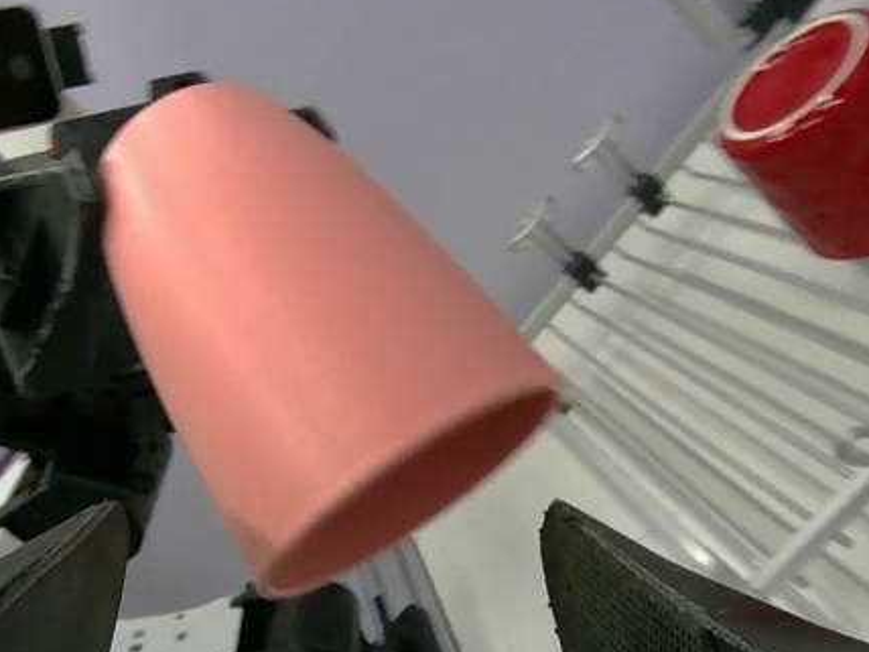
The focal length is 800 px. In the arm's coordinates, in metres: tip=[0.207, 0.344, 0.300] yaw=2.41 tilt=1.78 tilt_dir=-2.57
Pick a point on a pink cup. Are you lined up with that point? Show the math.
Pink cup: pixel (346, 384)
Going straight down, the gripper lands at: (329, 508)
Error right in the picture ≈ 0.022 m
Error up in the picture ≈ 0.002 m
Picture right, in the arm's axes = (cos(yaw), sin(yaw)) = (cos(2.41), sin(2.41)) = (-0.744, 0.668)
Picture up, in the arm's axes = (-sin(yaw), cos(yaw)) = (-0.668, -0.744)
Move = error right · picture right + error up · picture up = 0.022 · (-0.744, 0.668) + 0.002 · (-0.668, -0.744) = (-0.018, 0.013) m
New position = tip + move = (0.207, 0.344) + (-0.018, 0.013) = (0.189, 0.357) m
Distance to move = √((-0.018)² + 0.013²) = 0.022 m
Lined up (within 0.02 m)? 0.022 ≥ 0.02, so no
